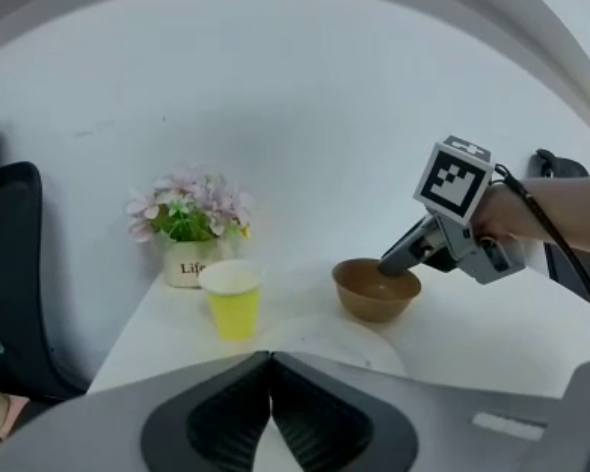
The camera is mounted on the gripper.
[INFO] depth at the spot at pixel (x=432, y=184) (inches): 8.6
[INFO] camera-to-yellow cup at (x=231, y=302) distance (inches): 8.8
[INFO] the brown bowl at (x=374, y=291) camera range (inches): 13.1
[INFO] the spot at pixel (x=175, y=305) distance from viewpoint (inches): 11.9
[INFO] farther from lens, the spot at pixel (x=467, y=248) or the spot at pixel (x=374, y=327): spot at pixel (x=374, y=327)
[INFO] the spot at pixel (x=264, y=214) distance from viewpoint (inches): 18.0
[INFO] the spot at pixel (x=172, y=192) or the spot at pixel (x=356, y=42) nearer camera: spot at pixel (x=172, y=192)
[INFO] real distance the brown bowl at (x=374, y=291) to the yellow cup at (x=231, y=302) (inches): 8.5
